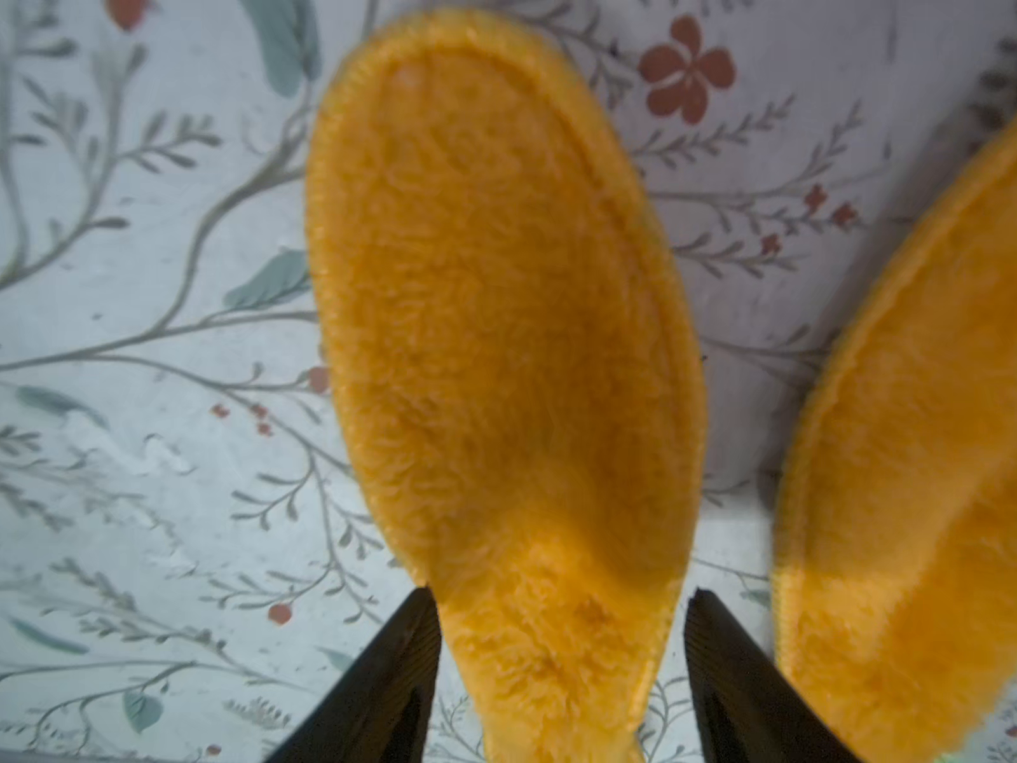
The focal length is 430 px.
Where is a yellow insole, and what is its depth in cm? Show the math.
Position in the image: (513, 348)
Edge pixels: (343, 434), (696, 345)
Apparent size = sqrt((696 - 343)^2 + (434 - 345)^2) = 364 px
Real size: about 7.9 cm
Depth = focal length * real size / apparent size = 430 * 7.9 / 364 = 9.3 cm
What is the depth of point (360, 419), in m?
0.093
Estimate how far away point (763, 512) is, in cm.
11.2
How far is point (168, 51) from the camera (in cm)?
7.1
